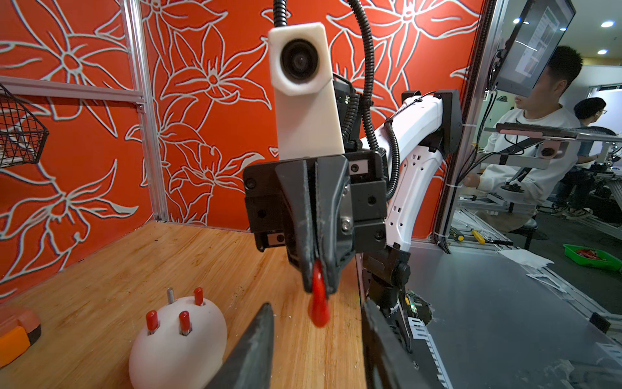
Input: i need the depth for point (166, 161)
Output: 811 mm
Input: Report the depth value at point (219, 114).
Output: 741 mm
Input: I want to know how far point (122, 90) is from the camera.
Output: 676 mm
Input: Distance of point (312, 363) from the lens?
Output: 365 mm
